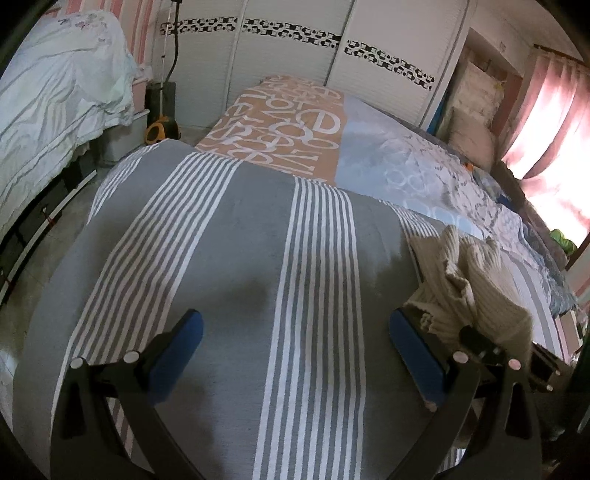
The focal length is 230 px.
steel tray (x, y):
steel tray not visible
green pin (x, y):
not found
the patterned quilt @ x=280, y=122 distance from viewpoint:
95 cm
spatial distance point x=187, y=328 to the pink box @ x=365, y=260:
not in view
